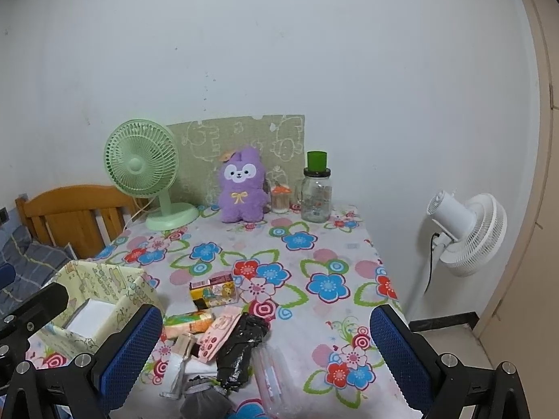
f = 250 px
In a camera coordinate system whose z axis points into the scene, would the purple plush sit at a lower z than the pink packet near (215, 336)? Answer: No
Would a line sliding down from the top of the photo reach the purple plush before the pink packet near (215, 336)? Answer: Yes
